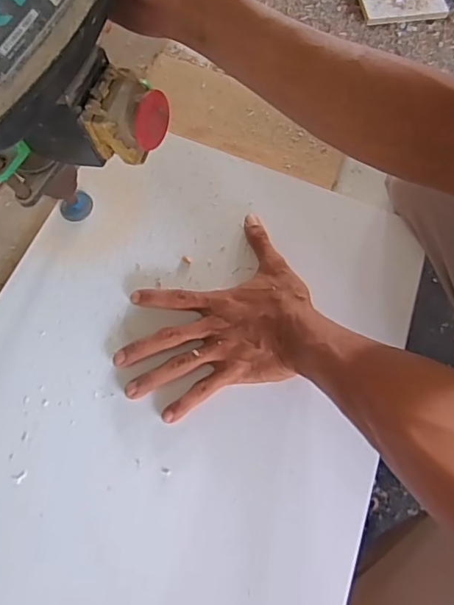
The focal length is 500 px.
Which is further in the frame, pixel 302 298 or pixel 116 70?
pixel 302 298

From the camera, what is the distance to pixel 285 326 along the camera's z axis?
1.584 ft

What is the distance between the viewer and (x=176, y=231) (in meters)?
0.550

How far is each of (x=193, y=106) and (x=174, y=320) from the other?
0.871 ft

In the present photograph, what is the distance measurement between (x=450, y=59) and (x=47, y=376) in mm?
867

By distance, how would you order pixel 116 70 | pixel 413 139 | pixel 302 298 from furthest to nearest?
pixel 302 298
pixel 413 139
pixel 116 70

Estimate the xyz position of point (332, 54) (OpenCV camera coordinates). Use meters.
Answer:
(0.076, -0.178, 0.325)

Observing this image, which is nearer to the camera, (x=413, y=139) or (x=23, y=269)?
(x=413, y=139)

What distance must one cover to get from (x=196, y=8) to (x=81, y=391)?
36.2 centimetres

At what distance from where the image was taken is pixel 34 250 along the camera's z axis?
0.538 metres

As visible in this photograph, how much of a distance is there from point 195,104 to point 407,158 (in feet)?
1.099

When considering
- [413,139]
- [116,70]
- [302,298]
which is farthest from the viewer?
[302,298]

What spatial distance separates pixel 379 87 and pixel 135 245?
31.2 centimetres

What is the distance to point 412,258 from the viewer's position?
21.17 inches

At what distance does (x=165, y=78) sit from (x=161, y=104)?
31.8 cm

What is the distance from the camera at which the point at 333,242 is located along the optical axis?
1.786 ft

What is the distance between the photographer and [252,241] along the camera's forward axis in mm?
531

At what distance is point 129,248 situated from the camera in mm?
545

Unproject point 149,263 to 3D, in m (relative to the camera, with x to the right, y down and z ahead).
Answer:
(-0.081, -0.048, 0.541)

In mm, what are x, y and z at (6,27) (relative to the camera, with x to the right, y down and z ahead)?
(-111, -137, 229)

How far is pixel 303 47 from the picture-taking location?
1.065ft

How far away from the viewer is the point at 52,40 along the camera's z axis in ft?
0.805
